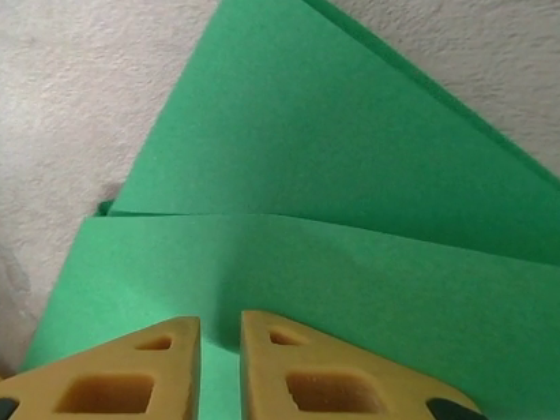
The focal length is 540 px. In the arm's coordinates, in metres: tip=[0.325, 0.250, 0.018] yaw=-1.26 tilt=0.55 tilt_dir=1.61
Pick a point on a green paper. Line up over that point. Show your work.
Green paper: pixel (541, 341)
Going straight down, the gripper lands at: (222, 337)
Error right in the picture ≈ 0.046 m
Error up in the picture ≈ 0.024 m
Picture right, in the arm's axes = (cos(yaw), sin(yaw)) = (cos(-1.26), sin(-1.26)) = (0.306, -0.952)
Picture up, in the arm's axes = (-sin(yaw), cos(yaw)) = (0.952, 0.306)
Move = error right × picture right + error up × picture up = 0.046 × (0.306, -0.952) + 0.024 × (0.952, 0.306) = (0.037, -0.036) m
Target = tip + move = (0.325, 0.250) + (0.037, -0.036) = (0.362, 0.214) m
Distance to move = √(0.037² + (-0.036)²) = 0.052 m
Lined up already (within 0.02 m)? 0.052 ≥ 0.02, so no
